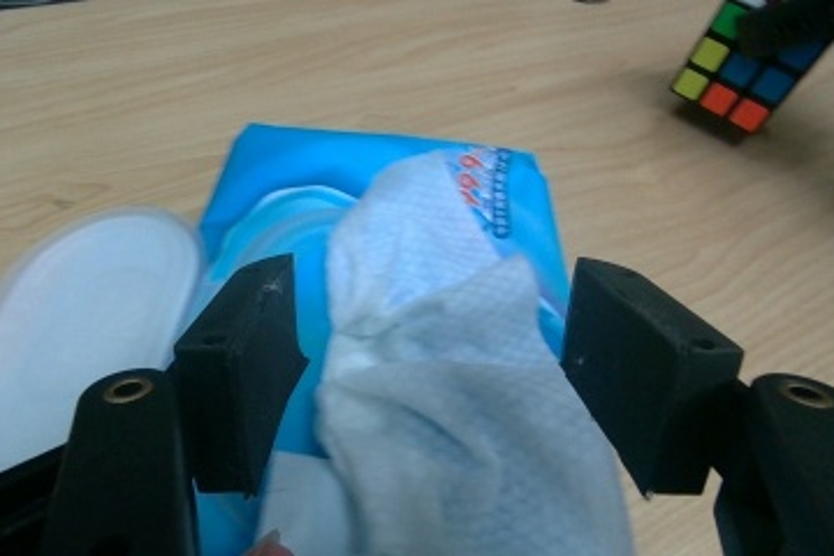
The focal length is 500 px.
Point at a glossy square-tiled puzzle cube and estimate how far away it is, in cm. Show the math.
Position in the image: (740, 86)
Edges: (706, 37), (791, 89)
Span in pixels = sqrt((791 - 706)^2 + (89 - 37)^2) = 100 px
Physical span ≈ 5.1 cm
Distance = focal length * physical span / span in pixels = 500 * 5.1 / 100 = 25.5 cm
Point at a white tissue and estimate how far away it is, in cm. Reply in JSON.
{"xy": [464, 441], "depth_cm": 11.4}
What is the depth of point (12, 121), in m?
0.271
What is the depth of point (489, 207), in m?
0.175
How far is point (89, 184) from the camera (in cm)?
24.8
